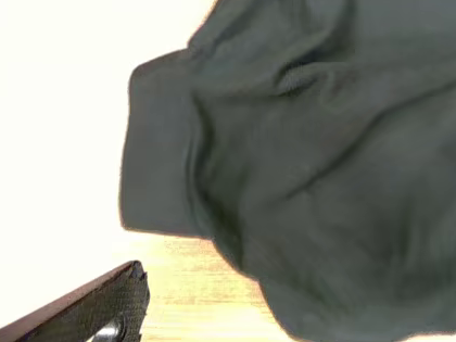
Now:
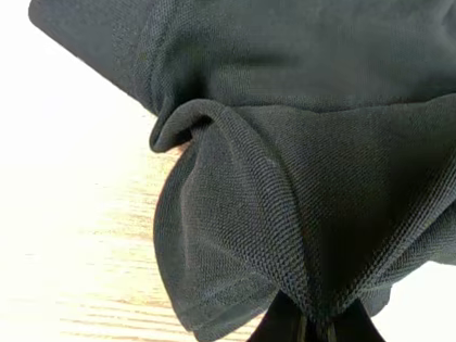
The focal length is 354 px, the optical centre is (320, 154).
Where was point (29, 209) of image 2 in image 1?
[38, 246]
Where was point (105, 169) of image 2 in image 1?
[80, 214]
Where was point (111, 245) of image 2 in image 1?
[93, 264]
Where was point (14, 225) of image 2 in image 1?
[31, 258]
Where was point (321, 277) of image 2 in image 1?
on the gripper
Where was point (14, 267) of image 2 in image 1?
[36, 285]
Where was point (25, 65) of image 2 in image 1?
[20, 157]
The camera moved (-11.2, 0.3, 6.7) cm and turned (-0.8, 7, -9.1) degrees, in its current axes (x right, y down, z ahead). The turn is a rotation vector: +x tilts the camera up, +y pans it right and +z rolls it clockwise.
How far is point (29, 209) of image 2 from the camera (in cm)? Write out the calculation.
Match in image 1: (38, 246)
Lens distortion: too large to triangulate
Depth by eye ≈ 17.1 cm
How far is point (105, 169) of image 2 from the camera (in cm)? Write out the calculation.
Match in image 1: (80, 214)
Lens distortion: small
Without the rotation = (80, 214) rotated by (0.8, -7, 9.1) degrees = (4, 169)
Shift in x = 4 − 105 = -101 px
Pixels from centre = 4 − 320 = -316 px
Depth = (focal length × move right − pixels from centre × move ahead) ÷ shift = (354 × (-11.2) − (-316) × 6.7) ÷ (-101) = (-3964.8 − (-2117.2)) ÷ (-101) = -1847.6 ÷ (-101) = 18.3 cm
